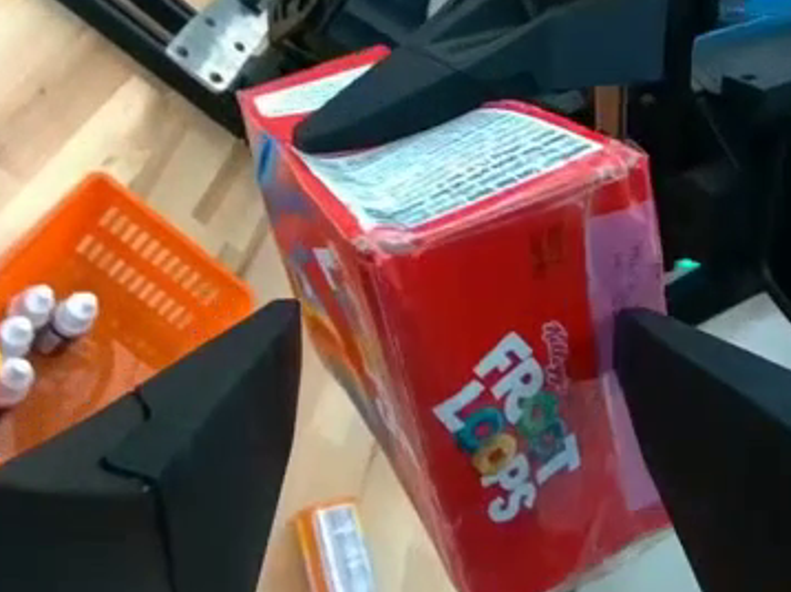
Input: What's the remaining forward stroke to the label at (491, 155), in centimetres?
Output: 1.2
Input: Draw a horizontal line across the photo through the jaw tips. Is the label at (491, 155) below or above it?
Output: Above
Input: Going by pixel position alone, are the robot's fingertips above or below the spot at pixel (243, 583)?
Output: Above
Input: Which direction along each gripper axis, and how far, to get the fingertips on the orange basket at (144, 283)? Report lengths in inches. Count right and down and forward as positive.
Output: [-6.0, 4.8, 10.5]
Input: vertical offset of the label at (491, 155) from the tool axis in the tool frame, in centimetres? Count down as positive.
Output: -2.5
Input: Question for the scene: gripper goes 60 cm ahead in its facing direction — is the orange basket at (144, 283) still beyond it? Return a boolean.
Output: False
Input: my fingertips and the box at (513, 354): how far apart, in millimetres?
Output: 13
